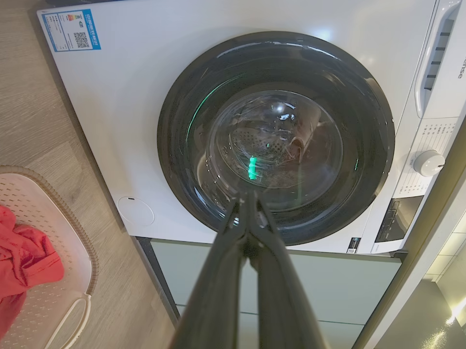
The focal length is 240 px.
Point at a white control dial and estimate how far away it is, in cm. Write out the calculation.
Pixel: (428, 165)
Endpoints: (421, 174), (437, 152)
Size in the image = sqrt((437 - 421)^2 + (174 - 152)^2) = 27 px
Actual size: about 5.2 cm
Depth = focal length * actual size / size in the image = 240 * 5.2 / 27 = 46.2 cm
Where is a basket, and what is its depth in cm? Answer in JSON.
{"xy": [9, 184], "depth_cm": 32.8}
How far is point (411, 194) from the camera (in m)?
0.525
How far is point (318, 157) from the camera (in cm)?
52.1
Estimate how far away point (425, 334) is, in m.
1.189
